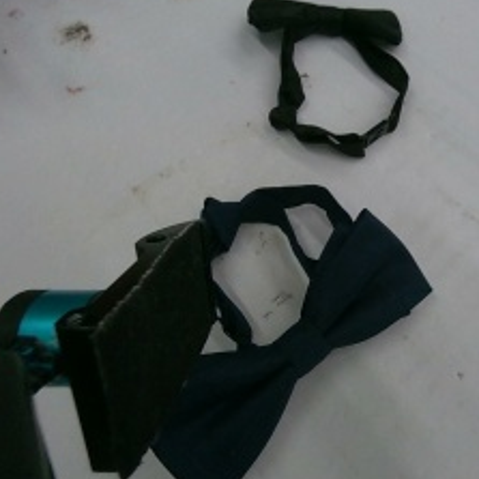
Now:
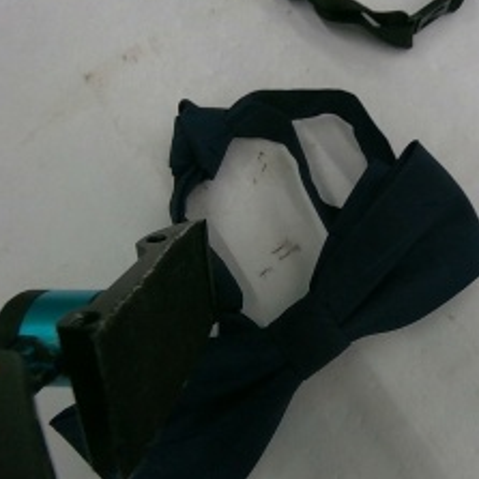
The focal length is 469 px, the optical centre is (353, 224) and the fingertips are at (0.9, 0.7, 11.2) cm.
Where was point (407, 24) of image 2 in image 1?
[358, 141]
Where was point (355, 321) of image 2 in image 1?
[333, 333]
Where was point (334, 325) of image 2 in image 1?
[318, 336]
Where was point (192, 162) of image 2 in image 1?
[213, 240]
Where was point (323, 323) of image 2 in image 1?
[311, 335]
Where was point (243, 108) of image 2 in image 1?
[249, 200]
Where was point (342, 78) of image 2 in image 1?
[317, 179]
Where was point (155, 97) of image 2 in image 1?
[184, 201]
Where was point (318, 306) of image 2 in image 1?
[307, 322]
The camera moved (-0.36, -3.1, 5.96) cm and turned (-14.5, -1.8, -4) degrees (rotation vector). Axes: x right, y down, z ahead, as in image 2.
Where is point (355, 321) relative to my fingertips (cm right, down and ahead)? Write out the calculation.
Match in image 1: (333, 333)
Lens distortion: small
Corrected for the turn = (333, 333) rotated by (14.5, 1.8, 4) degrees = (345, 211)
Parallax in y = 211 - 321 = -110 px
Pixels from centre = 211 - 224 = -13 px
Depth = (focal length · move down - pixels from centre · move ahead) / parallax = (469 · (-3.1) - (-13) · 5.96) / (-110) = (-1453.9 - (-77.48)) / (-110) = -1376.42 / (-110) = 12.5 cm
Right of the camera = (x - centre x) · depth / focal length = (355 - 353) · 12.5 / 469 = 0.1 cm
Down from the camera = (y - centre y) · depth / focal length = (321 - 224) · 12.5 / 469 = 2.6 cm
From the fingertips = (right, down, depth) - fingertips = (0.1, 2.6, 12.5) - (0.9, 0.7, 11.2) = (-0.8, 1.9, 1.3) cm
Between the fingers? no
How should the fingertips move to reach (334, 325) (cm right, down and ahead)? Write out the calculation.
Match in image 1: (318, 336)
Lens distortion: small
Corrected for the turn = (318, 336) rotated by (14.5, 1.8, 4) degrees = (330, 213)
Parallax in y = 213 - 325 = -112 px
Pixels from centre = 213 - 224 = -11 px
Depth = (focal length · move down - pixels from centre · move ahead) / parallax = (469 · (-3.1) - (-11) · 5.96) / (-112) = (-1453.9 - (-65.56)) / (-112) = -1388.34 / (-112) = 12.4 cm
Right of the camera = (x - centre x) · depth / focal length = (334 - 353) · 12.4 / 469 = -0.5 cm
Down from the camera = (y - centre y) · depth / focal length = (325 - 224) · 12.4 / 469 = 2.7 cm
From the fingertips = (right, down, depth) - fingertips = (-0.5, 2.7, 12.4) - (0.9, 0.7, 11.2) = (-1.4, 2.0, 1.2) cm
Between the fingers? no
